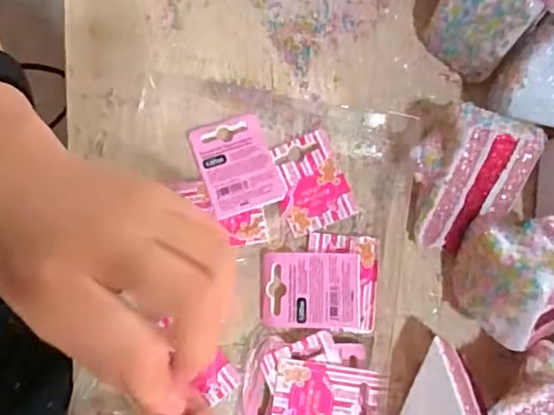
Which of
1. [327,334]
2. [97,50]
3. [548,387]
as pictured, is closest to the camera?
[548,387]

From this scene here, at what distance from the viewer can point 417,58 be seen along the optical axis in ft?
1.264

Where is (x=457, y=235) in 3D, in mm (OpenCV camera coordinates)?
(112, 17, 347)

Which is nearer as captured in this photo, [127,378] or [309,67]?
[127,378]

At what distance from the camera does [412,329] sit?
1.148 ft

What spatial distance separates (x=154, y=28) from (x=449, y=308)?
0.265 meters

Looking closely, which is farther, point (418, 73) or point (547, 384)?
point (418, 73)

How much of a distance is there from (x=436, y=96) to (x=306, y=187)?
112 millimetres

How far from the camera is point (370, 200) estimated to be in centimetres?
36.3

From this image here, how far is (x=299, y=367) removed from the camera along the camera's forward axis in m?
0.320

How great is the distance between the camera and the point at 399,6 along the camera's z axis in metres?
0.394

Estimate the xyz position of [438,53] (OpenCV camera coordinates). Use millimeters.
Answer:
(108, -103, 377)

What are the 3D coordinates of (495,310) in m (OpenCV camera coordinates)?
(0.120, 0.057, 0.310)

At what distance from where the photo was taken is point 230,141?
0.350 meters

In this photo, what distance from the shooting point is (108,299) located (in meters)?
0.189

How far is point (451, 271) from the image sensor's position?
1.152ft

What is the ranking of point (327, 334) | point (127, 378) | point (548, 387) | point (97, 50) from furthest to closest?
point (97, 50)
point (327, 334)
point (548, 387)
point (127, 378)

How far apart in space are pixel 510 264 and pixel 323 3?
0.698ft

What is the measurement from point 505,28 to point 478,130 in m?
0.076

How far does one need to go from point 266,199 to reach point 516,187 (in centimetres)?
14.8

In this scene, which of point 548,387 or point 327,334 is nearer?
point 548,387

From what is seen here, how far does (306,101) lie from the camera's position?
0.373 meters

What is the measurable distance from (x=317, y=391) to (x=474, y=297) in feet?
0.343
